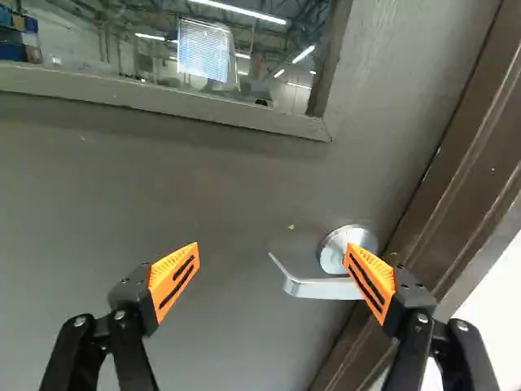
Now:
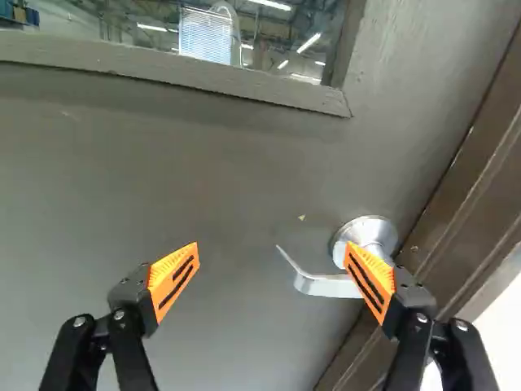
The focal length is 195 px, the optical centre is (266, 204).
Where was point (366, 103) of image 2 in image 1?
[344, 129]
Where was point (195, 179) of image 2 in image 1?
[196, 194]
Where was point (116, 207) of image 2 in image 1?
[125, 219]
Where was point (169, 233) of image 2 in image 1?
[172, 242]
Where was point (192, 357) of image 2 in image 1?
[191, 358]
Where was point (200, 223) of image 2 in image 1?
[200, 233]
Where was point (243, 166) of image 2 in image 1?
[238, 183]
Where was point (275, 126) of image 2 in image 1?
[266, 149]
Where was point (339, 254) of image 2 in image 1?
[326, 259]
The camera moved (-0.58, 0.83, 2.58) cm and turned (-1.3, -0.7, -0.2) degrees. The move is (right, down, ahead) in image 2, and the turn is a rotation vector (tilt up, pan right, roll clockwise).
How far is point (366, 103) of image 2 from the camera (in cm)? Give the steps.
Same point in image 1: (344, 129)
Lens distortion: small
With the camera's turn undone = (344, 129) rotated by (1.3, 0.7, 0.2) degrees = (348, 124)
Parallax in y = 124 - 103 = 21 px
Pixels from centre = 124 - 204 = -80 px
Depth = (focal length * move down - pixels from centre * move ahead) / parallax = (195 * 0.83 - (-80) * 2.58) / 21 = (161.85 - (-206.4)) / 21 = 368.25 / 21 = 17.5 cm
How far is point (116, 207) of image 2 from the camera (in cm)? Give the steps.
Same point in image 1: (125, 219)
Lens distortion: small
With the camera's turn undone = (125, 219) rotated by (1.3, 0.7, 0.2) degrees = (129, 214)
Parallax in x = 129 - 116 = 13 px
Pixels from centre = 129 - 266 = -137 px
Depth = (focal length * move right - pixels from centre * move ahead) / parallax = (195 * (-0.58) - (-137) * 2.58) / 13 = (-113.1 - (-353.46)) / 13 = 240.36 / 13 = 18.5 cm
